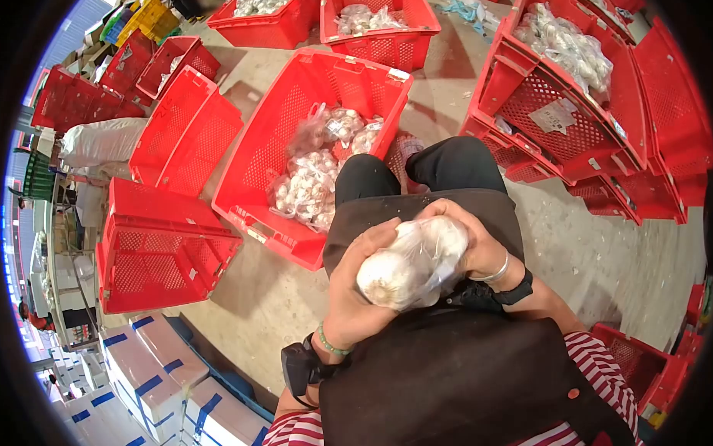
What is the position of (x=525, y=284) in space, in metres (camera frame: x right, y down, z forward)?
(0.222, 0.081, 0.245)

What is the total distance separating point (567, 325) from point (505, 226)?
0.707ft

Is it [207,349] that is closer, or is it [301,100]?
[301,100]

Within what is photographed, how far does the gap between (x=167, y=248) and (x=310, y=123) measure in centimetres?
93.4

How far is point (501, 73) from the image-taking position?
351 millimetres

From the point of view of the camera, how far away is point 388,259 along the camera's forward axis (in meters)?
0.207

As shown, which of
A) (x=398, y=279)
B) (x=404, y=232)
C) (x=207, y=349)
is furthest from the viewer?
(x=207, y=349)

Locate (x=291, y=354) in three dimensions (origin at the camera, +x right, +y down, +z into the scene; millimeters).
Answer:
(-72, 143, 222)

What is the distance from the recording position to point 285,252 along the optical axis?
1.974 feet

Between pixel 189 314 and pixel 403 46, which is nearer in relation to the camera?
pixel 403 46

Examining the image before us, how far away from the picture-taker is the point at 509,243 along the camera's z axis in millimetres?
366

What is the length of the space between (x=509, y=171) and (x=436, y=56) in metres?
0.627

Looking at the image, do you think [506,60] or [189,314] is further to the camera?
[189,314]

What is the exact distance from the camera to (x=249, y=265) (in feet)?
3.078

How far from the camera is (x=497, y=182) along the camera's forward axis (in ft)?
1.256

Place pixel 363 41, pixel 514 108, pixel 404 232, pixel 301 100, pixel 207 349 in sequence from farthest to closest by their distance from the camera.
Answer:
1. pixel 207 349
2. pixel 301 100
3. pixel 363 41
4. pixel 514 108
5. pixel 404 232

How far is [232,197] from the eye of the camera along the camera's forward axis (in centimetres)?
70.4

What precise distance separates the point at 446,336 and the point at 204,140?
1.090 m

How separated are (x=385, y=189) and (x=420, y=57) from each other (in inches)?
28.99

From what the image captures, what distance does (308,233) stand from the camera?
0.831 m

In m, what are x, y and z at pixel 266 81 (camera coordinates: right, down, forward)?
(-0.459, -0.714, 0.974)

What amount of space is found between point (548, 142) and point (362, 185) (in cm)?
55.3

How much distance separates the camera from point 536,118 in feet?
1.381
